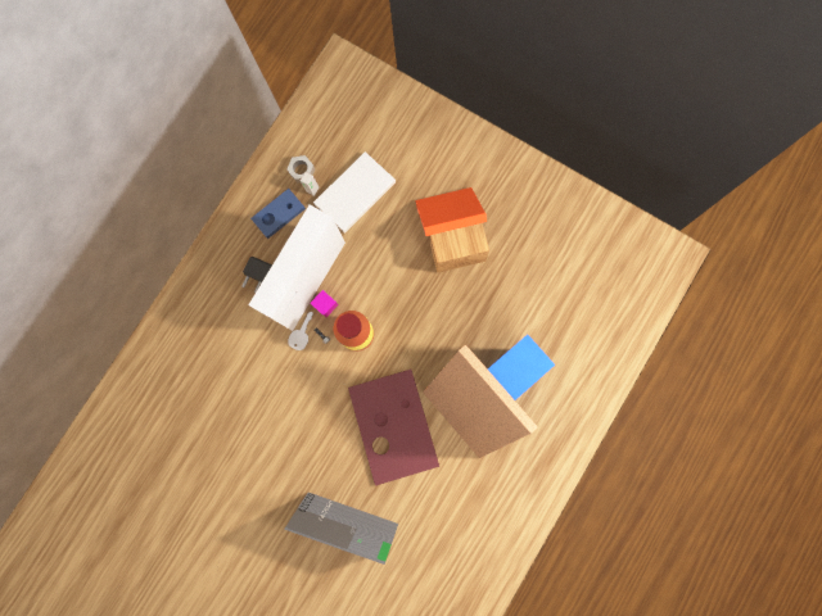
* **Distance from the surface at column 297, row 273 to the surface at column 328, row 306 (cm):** 11
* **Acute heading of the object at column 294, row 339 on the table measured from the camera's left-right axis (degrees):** 65
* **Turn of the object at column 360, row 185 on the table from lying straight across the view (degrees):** 46
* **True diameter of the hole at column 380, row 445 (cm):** 2
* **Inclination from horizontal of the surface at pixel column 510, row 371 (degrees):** 0
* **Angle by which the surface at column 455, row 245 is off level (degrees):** 0
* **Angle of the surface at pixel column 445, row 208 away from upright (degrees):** 39
